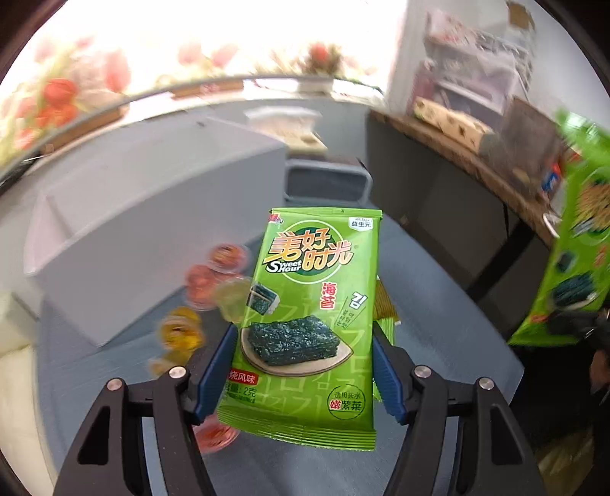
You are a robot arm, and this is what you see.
the green seaweed pack at pixel (299, 383) span across	0.062 m.
camera range to the green seaweed pack at pixel (299, 383)	0.093 m.
